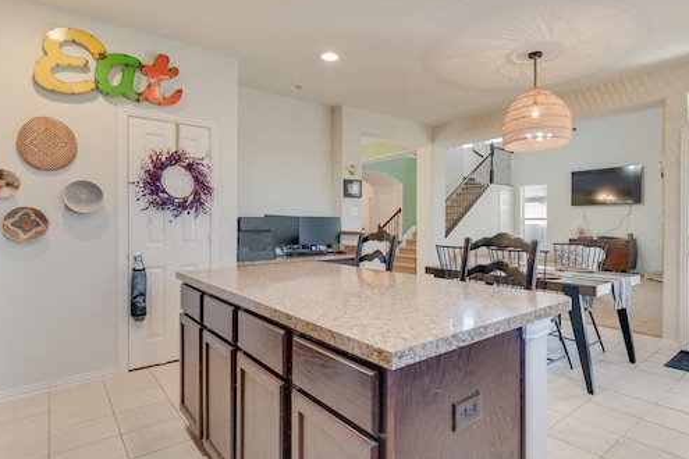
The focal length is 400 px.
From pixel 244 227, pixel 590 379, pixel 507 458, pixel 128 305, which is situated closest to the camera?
pixel 507 458

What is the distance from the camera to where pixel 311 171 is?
16.8 feet

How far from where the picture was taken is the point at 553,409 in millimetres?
2504

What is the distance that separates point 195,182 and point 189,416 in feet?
6.24

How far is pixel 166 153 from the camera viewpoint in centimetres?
340

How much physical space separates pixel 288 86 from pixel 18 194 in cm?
264

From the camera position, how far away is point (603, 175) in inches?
319

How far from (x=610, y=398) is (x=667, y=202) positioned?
6.98 ft

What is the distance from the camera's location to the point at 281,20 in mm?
3022

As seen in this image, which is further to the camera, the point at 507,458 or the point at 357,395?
the point at 507,458

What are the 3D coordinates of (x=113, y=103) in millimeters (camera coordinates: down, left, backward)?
(-974, 1755, -3193)

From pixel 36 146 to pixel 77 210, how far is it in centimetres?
49

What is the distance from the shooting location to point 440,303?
1404 millimetres

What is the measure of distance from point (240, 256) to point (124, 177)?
4.11 ft

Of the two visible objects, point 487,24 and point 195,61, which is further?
point 195,61

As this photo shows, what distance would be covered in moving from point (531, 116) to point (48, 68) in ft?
11.5

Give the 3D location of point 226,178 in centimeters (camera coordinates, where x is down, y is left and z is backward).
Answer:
(-47, 106, -373)

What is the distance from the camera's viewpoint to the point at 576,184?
855cm

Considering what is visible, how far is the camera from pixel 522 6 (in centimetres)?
261

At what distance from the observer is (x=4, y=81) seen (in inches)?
112

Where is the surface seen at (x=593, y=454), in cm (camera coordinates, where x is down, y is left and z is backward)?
(117, -131, -202)

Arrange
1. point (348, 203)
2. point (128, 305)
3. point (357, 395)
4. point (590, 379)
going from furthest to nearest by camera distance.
point (348, 203) → point (128, 305) → point (590, 379) → point (357, 395)

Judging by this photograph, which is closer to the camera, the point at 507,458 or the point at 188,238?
the point at 507,458
